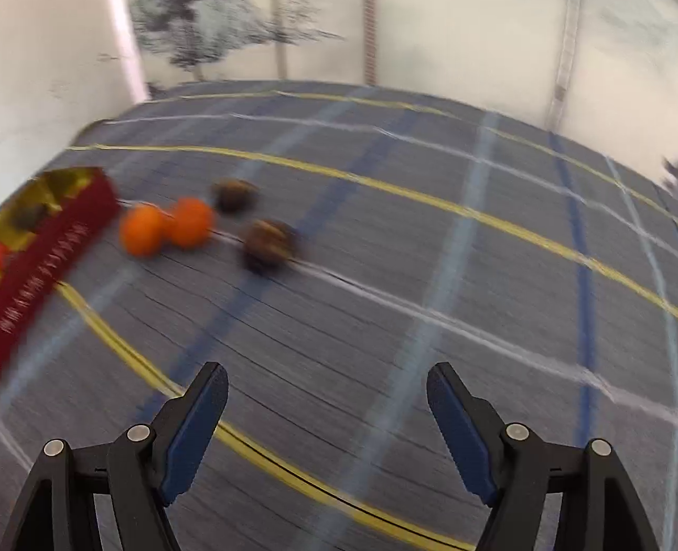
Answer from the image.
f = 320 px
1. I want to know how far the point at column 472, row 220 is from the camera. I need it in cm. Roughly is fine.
Around 23 cm.
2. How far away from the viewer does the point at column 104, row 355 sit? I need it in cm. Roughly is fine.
About 16 cm from the camera.
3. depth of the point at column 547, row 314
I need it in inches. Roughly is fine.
The depth is 7 in.
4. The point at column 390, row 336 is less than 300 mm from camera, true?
Yes.
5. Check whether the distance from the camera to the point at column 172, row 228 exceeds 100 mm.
Yes.
